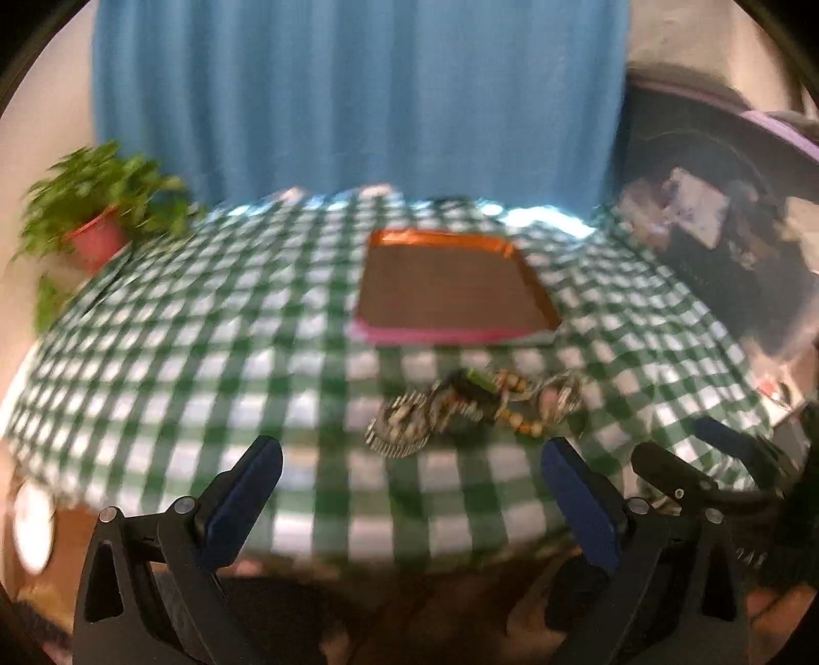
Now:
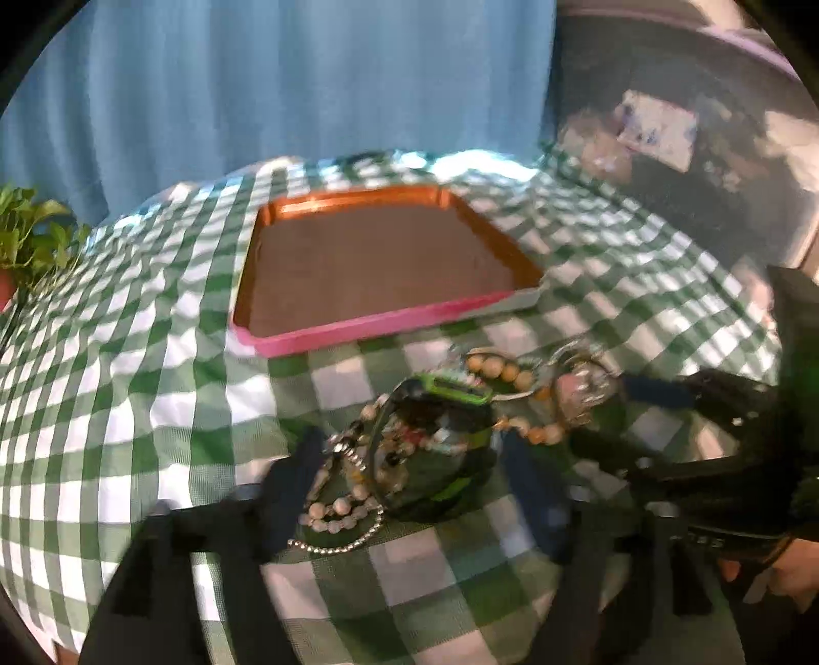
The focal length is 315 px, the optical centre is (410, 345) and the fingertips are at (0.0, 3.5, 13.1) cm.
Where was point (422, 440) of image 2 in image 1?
[460, 405]
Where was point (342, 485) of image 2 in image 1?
[411, 420]
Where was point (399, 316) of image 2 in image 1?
[461, 332]
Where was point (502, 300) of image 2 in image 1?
[527, 336]
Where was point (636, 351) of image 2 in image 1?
[616, 387]
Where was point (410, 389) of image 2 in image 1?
[459, 376]
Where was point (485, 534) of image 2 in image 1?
[484, 464]
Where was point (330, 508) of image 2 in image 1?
[402, 432]
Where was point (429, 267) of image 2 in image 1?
[486, 304]
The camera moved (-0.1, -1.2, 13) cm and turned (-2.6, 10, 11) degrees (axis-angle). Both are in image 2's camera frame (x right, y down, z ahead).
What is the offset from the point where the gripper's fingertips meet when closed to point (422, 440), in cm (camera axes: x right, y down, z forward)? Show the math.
Match in image 1: (460, 405)
Lens distortion: small
With the camera's turn undone = (460, 405) rotated by (2.6, -10, -11) degrees = (414, 384)
Parallax in y = 384 − 440 = -56 px
Pixels from centre = 384 − 345 = 39 px
Depth = (focal length × move down − pixels from centre × move ahead) ÷ parallax = (315 × (-1.2) − 39 × 13) ÷ (-56) = (-378 − 507) ÷ (-56) = -885 ÷ (-56) = 15.8 cm
Right of the camera = (x − centre x) × depth ÷ focal length = (422 − 410) × 15.8 ÷ 315 = 0.6 cm
Down from the camera = (y − centre y) × depth ÷ focal length = (440 − 345) × 15.8 ÷ 315 = 4.8 cm
From the fingertips = (right, down, depth) − fingertips = (0.6, 4.8, 15.8) − (0.0, 3.5, 13.1) = (0.6, 1.3, 2.7) cm
Would closing now pinch that exact spot? no
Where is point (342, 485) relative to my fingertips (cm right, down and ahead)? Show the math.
Match in image 1: (411, 420)
Lens distortion: too large to triangulate
Depth ≈ 14.3 cm
Right of the camera ≈ -3.4 cm
Down from the camera ≈ 6.9 cm
From the fingertips = (right, down, depth) − fingertips = (-3.4, 6.9, 14.3) − (0.0, 3.5, 13.1) = (-3.4, 3.4, 1.2) cm
Would closing now pinch that exact spot? no
